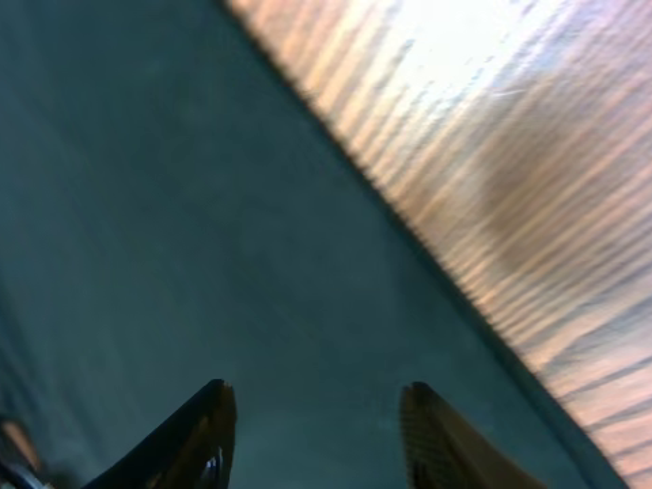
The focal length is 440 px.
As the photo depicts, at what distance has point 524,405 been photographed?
14.4 centimetres

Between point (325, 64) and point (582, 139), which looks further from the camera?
point (325, 64)

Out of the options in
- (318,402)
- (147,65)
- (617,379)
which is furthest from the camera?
(318,402)

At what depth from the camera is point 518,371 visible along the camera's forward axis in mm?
140

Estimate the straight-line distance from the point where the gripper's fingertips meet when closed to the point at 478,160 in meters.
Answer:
0.074

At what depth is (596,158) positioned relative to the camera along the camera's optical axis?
0.337ft

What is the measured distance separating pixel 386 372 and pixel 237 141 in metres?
0.100

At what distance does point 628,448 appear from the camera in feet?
0.438

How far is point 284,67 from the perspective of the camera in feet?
0.434

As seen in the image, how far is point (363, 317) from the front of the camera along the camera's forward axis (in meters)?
0.160

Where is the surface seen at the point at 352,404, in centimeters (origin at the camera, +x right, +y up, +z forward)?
(1.1, -6.5, 18.1)

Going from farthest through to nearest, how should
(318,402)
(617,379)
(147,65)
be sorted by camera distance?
(318,402) > (147,65) > (617,379)

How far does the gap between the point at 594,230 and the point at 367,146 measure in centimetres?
6.3

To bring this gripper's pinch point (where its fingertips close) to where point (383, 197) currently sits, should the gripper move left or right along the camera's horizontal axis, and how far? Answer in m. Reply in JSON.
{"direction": "right", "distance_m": 0.020}

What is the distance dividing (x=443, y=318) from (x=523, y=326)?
2.4cm

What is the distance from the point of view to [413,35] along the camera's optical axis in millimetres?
110

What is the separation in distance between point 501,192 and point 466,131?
1.9cm

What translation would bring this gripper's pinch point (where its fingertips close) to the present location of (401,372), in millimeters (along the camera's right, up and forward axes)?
(30, -12, 67)

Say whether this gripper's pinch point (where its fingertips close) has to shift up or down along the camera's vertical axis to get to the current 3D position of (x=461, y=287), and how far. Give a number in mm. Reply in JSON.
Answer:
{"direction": "up", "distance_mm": 21}

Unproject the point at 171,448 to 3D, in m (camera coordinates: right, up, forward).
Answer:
(-0.022, -0.030, 0.063)

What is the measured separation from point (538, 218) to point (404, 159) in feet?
0.128

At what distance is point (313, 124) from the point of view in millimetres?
136

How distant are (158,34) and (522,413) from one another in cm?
17.7

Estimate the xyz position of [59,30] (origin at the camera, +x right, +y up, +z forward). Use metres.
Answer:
(-0.107, 0.086, 0.173)

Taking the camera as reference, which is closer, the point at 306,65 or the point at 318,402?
the point at 306,65

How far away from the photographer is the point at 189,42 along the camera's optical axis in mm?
144
